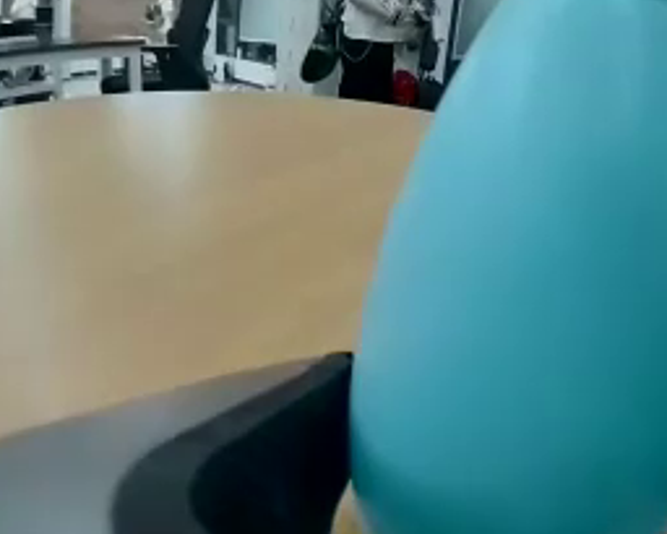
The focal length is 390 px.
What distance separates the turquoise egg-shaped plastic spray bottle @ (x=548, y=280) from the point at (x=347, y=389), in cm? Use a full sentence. The turquoise egg-shaped plastic spray bottle @ (x=548, y=280) and the point at (x=347, y=389) are 5.9 centimetres apart.
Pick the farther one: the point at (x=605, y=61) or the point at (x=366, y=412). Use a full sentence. Seen from the camera, of the point at (x=605, y=61) and the point at (x=366, y=412) the further one is the point at (x=366, y=412).
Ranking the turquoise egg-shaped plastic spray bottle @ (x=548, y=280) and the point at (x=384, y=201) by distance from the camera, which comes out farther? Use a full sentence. Given the turquoise egg-shaped plastic spray bottle @ (x=548, y=280) and the point at (x=384, y=201), the farther one from the lens is the point at (x=384, y=201).
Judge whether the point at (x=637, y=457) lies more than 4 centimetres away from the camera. Yes.
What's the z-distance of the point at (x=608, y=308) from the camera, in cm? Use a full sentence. The scene depth at the point at (x=608, y=308) is 5.2 centimetres.
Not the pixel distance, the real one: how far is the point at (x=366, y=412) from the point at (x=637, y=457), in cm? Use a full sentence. The vector from the point at (x=366, y=412) to the point at (x=637, y=457) has a length of 5.5 centimetres.
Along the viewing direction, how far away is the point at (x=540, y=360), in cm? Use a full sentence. The scene depth at the point at (x=540, y=360) is 5.9 centimetres.
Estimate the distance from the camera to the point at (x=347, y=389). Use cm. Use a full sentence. The range from the camera to the point at (x=347, y=389) is 9.9 centimetres.
